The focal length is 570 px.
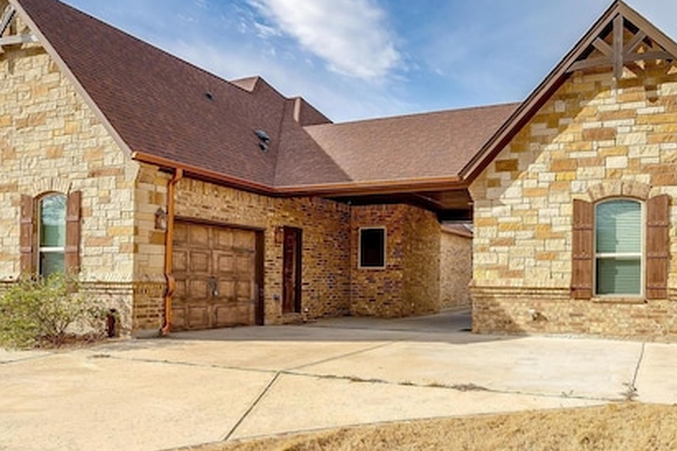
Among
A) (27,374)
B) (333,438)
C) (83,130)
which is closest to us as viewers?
(333,438)

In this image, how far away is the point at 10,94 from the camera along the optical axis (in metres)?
13.3

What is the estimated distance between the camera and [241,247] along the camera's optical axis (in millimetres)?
13959

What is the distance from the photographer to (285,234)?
604 inches

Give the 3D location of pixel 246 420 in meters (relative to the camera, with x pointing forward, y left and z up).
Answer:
(5.23, 0.81, -1.74)

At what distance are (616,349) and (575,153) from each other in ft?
13.0

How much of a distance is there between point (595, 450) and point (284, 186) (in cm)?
1094

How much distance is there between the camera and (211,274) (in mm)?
13104

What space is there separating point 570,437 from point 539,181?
7781mm

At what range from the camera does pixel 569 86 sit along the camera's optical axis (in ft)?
37.0

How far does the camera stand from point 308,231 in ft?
52.0

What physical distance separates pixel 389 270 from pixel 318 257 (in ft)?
7.28

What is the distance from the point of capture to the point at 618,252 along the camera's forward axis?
10.8m

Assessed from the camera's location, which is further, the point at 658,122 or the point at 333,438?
the point at 658,122

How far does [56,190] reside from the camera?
481 inches

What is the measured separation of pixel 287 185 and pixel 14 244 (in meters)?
6.00

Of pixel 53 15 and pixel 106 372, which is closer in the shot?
pixel 106 372

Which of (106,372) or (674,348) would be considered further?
(674,348)

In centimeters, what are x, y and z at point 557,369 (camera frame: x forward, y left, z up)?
(753, -296, -194)

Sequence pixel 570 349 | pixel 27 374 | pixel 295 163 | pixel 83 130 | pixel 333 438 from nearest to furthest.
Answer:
pixel 333 438 → pixel 27 374 → pixel 570 349 → pixel 83 130 → pixel 295 163

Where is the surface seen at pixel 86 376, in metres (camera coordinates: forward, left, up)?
(7.51, 3.12, -1.88)

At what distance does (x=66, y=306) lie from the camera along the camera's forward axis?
11.0 m

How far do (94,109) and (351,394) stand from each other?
8292 mm
